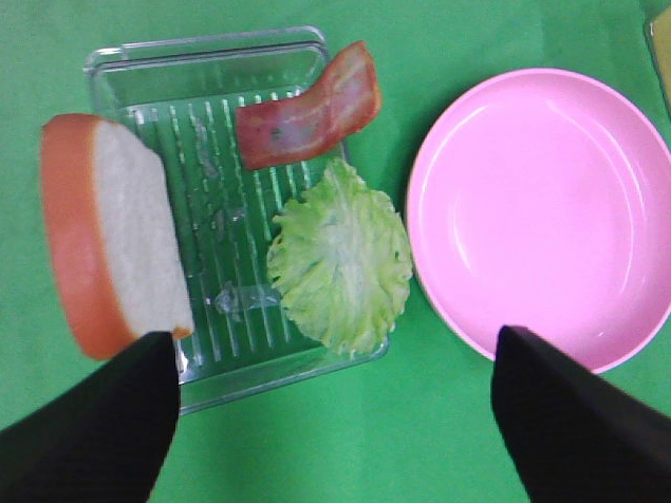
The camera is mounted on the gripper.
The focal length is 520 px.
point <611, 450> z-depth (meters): 0.077
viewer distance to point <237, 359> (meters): 0.324
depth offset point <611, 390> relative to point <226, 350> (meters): -0.233
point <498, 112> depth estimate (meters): 0.365
